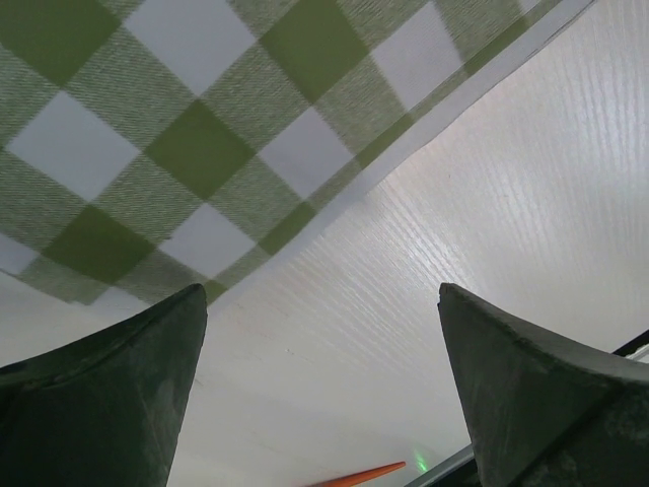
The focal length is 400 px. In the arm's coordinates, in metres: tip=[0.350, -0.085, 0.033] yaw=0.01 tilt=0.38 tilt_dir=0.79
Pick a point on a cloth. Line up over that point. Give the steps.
Cloth: at (178, 134)
Going straight down, the gripper lands at: (308, 262)
Gap right in the image ≈ -0.040 m
Gap up in the image ≈ 0.060 m
Image right, in the arm's axes = (cos(yaw), sin(yaw)) = (cos(0.01), sin(0.01)) = (1.000, 0.010)
Image up, in the arm's axes = (-sin(yaw), cos(yaw)) = (-0.010, 1.000)
Move = gap right × image right + gap up × image up = -0.040 × (1.000, 0.010) + 0.060 × (-0.010, 1.000) = (-0.041, 0.060) m
Goal = tip + move = (0.350, -0.085) + (-0.041, 0.060) = (0.309, -0.025) m
Distance to move = √((-0.041)² + 0.060²) = 0.073 m
Lined up already (within 0.02 m)? 0.073 ≥ 0.02, so no
